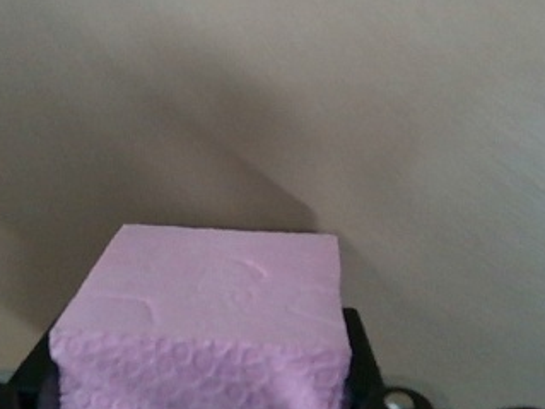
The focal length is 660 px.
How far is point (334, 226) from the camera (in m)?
0.192
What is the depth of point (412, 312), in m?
0.195
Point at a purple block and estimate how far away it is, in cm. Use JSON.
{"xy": [202, 351], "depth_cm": 12.5}
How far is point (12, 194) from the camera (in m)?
0.197
